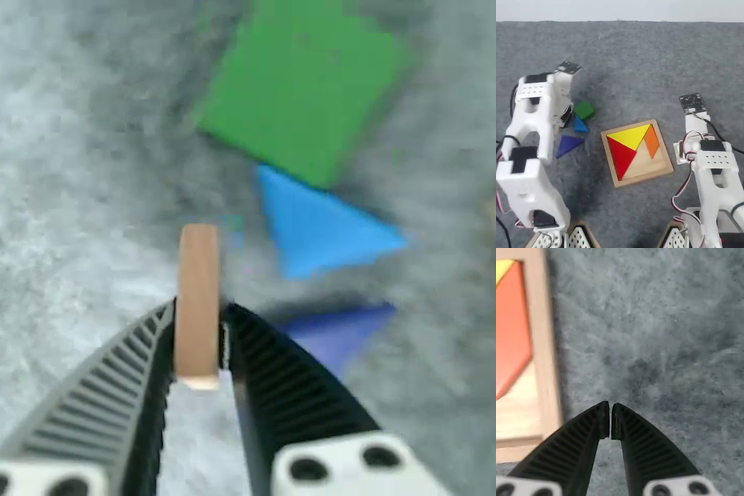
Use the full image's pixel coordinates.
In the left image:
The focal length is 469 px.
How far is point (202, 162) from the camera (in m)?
0.13
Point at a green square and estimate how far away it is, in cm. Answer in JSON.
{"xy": [310, 87], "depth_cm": 11.8}
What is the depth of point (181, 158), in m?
0.13
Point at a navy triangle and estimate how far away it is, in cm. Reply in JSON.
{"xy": [335, 333], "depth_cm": 14.3}
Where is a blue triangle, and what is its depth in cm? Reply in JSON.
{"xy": [326, 231], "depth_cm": 13.2}
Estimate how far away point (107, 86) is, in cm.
12.1
